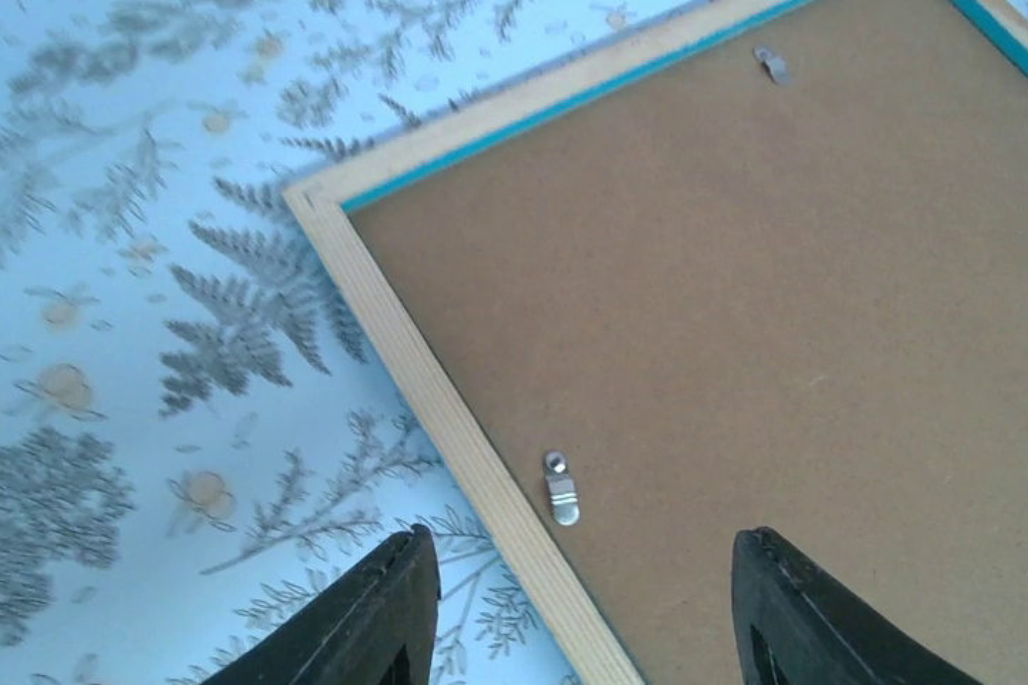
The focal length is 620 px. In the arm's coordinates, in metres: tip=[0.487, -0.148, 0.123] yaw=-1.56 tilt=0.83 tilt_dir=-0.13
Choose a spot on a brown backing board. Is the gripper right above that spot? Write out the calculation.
Brown backing board: pixel (798, 296)
Where the gripper would land: (535, 578)
Offset right in the image ≈ 0.098 m
Offset up in the image ≈ 0.100 m
Image right, in the arm's axes = (cos(yaw), sin(yaw)) = (cos(-1.56), sin(-1.56)) = (0.011, -1.000)
Image up, in the arm's axes = (-sin(yaw), cos(yaw)) = (1.000, 0.011)
Move = offset right · image right + offset up · image up = 0.098 · (0.011, -1.000) + 0.100 · (1.000, 0.011) = (0.101, -0.097) m
Goal = tip + move = (0.487, -0.148) + (0.101, -0.097) = (0.588, -0.245) m
Distance to move = √(0.101² + (-0.097)²) = 0.140 m
Lined up (within 0.02 m)? 0.140 ≥ 0.02, so no
